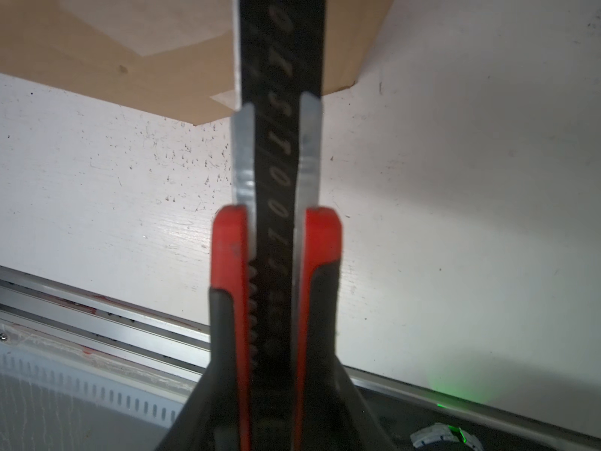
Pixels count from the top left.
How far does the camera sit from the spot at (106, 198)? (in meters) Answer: Approximately 0.226m
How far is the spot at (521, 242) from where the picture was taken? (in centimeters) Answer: Approximately 21.7cm
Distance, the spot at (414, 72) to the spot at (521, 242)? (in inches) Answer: Approximately 5.9in
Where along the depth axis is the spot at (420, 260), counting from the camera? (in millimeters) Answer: Approximately 224mm
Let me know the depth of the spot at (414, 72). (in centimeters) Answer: Approximately 19.3cm
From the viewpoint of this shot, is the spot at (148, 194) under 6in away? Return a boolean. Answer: False
